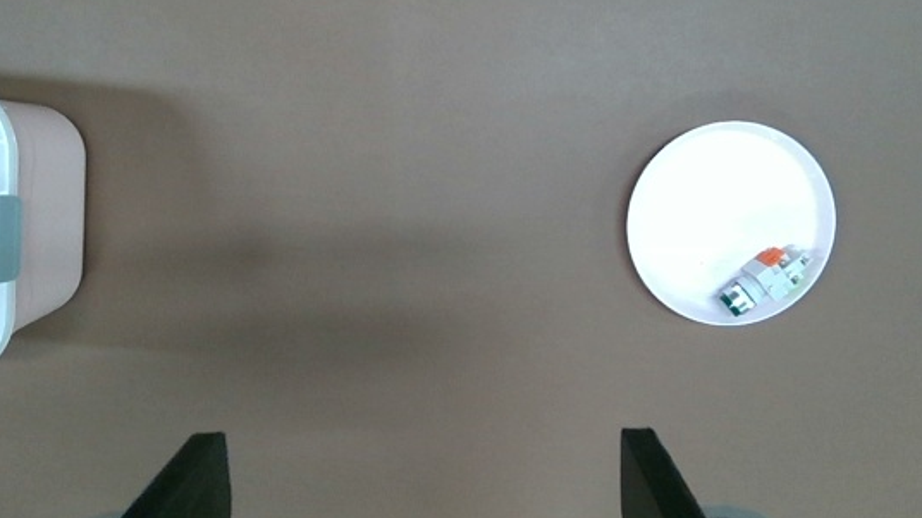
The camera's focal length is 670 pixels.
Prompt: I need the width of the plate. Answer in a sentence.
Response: The physical width of the plate comes out to 18.5 cm.

